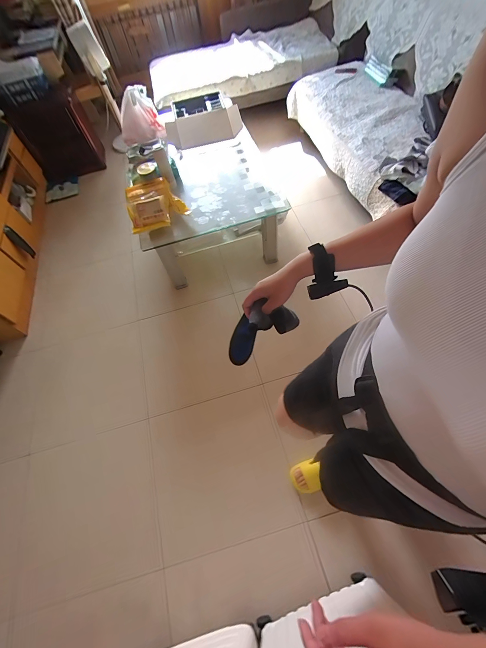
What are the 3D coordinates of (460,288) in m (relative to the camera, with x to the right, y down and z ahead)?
(0.162, -0.026, 0.210)

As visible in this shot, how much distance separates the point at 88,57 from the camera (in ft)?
5.37

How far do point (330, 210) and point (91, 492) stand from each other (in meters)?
2.19

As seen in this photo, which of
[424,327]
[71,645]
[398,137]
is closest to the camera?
[424,327]

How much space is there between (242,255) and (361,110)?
1250 millimetres

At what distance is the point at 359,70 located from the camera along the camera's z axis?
2.08 m

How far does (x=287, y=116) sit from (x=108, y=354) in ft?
7.75

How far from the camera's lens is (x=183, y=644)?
0.91 metres

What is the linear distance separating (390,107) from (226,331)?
69.30 inches

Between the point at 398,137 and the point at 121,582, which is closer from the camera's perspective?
the point at 121,582

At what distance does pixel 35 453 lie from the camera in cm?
132.6

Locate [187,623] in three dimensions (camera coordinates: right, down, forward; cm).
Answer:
(-19.2, 102.8, 96.6)

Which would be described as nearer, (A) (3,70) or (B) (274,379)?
(B) (274,379)

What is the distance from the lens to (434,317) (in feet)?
0.76

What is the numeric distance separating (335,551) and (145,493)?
0.80m

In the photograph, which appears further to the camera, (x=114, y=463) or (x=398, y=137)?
(x=398, y=137)

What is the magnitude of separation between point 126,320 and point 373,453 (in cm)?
153.5

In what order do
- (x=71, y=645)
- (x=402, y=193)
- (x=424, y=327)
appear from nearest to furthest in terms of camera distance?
(x=424, y=327), (x=71, y=645), (x=402, y=193)

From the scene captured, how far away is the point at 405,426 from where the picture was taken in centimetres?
33.1

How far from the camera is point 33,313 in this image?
160.4 centimetres

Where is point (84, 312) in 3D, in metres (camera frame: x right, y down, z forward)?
(-0.933, -0.069, 1.658)

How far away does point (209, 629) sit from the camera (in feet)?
3.11

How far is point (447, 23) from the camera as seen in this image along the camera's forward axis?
1.63 meters
